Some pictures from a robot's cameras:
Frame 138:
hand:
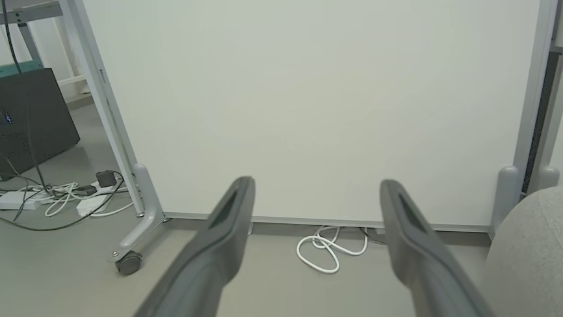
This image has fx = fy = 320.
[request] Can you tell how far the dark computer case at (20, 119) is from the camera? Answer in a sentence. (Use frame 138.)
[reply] The estimated depth of the dark computer case at (20, 119) from the camera is 1772 millimetres.
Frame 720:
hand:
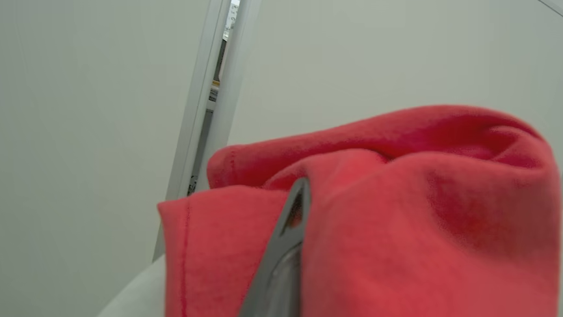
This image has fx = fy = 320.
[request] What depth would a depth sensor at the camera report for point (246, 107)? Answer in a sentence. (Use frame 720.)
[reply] Looking through the camera, point (246, 107) is about 589 millimetres away.
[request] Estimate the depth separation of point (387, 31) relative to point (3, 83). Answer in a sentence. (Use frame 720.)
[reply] Point (387, 31) is farther from the camera than point (3, 83) by 176 millimetres.
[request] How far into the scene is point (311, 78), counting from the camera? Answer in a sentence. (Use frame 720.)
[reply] The depth of point (311, 78) is 619 millimetres.
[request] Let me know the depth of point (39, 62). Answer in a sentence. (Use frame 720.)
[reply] The distance from the camera to point (39, 62) comes out to 490 millimetres.
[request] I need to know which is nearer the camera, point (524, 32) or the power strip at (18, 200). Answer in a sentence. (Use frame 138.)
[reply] Measured from the camera, the closer of point (524, 32) and the power strip at (18, 200) is point (524, 32).
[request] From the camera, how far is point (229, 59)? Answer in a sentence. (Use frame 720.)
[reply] From the lens, point (229, 59) is about 574 millimetres away.
